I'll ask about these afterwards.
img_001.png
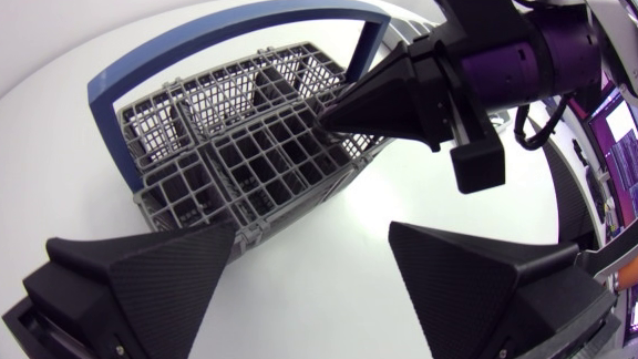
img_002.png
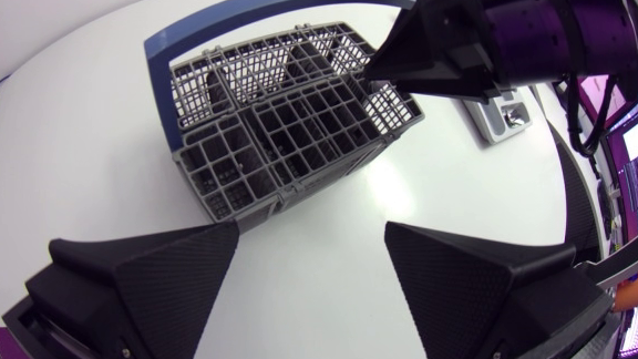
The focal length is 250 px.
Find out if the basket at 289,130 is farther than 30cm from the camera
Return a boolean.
false
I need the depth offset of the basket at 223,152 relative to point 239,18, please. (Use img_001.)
It's 7.6cm farther away.
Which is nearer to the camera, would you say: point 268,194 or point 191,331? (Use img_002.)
Closer: point 191,331
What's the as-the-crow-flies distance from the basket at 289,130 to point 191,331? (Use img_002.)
The distance is about 15.4cm.
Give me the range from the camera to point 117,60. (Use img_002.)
About 28.5cm from the camera.
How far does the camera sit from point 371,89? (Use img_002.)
22.3cm from the camera.
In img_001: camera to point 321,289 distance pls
About 26.4cm.
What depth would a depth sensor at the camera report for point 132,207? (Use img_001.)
23.7cm or so.
